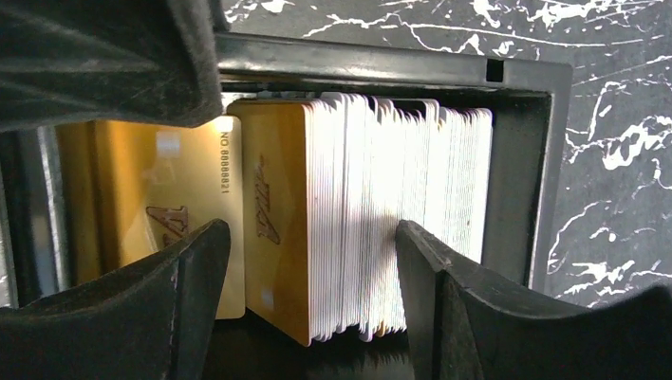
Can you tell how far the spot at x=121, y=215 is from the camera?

Approximately 0.147m

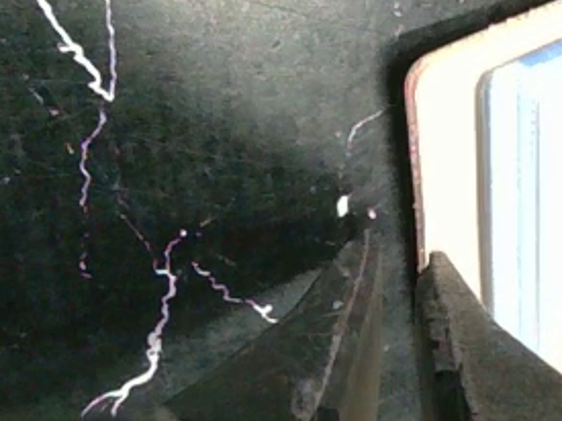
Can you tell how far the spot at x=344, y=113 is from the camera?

Approximately 0.144m

